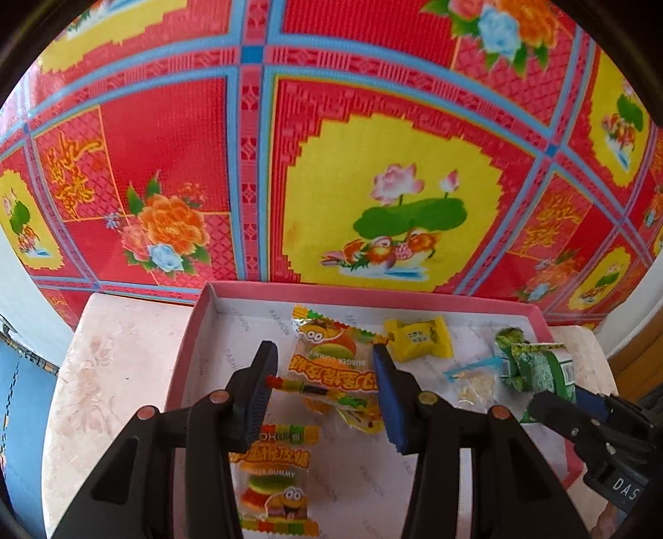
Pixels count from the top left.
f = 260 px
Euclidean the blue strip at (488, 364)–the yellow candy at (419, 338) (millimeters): 61
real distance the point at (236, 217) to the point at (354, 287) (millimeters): 82
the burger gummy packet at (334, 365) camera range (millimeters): 104
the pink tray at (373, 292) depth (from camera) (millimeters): 159
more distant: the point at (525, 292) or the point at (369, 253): point at (525, 292)
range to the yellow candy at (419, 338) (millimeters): 156
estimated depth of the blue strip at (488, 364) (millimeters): 147
